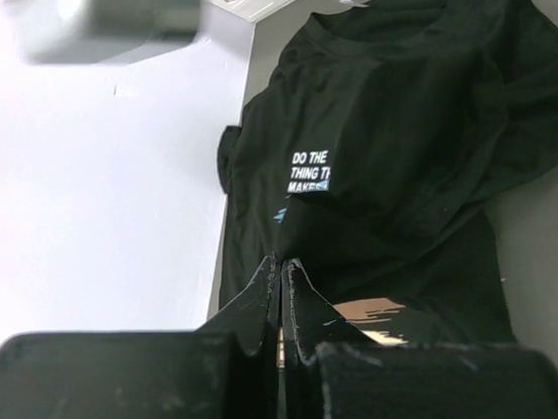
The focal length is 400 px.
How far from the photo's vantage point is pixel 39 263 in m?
0.460

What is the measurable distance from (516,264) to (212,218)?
1.362 ft

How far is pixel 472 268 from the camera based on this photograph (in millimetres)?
250

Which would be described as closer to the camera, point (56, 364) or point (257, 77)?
point (56, 364)

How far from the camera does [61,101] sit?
18.07 inches

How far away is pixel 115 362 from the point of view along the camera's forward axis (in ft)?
0.108

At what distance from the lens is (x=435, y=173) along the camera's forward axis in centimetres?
23.7

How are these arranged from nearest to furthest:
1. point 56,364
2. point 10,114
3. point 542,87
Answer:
point 56,364 → point 542,87 → point 10,114

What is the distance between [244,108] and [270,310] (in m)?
0.480

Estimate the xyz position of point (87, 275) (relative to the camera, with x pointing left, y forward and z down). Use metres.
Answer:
(0.240, 0.490, 0.082)

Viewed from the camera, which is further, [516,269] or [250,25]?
[250,25]

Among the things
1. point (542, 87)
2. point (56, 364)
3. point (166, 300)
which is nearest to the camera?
point (56, 364)

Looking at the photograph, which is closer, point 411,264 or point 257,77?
point 411,264

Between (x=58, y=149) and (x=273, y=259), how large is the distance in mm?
422

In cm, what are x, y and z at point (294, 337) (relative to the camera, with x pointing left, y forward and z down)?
(-0.3, 7.5, 2.4)

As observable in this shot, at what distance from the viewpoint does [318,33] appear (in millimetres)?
417

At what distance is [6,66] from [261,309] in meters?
0.479

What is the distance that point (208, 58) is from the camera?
0.556m

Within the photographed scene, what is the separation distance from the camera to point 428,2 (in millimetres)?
330

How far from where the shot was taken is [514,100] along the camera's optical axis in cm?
23.7

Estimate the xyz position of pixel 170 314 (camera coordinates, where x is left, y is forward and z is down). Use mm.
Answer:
(154, 555, 149)

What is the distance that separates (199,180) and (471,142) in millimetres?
397

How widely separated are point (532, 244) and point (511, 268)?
0.019 metres
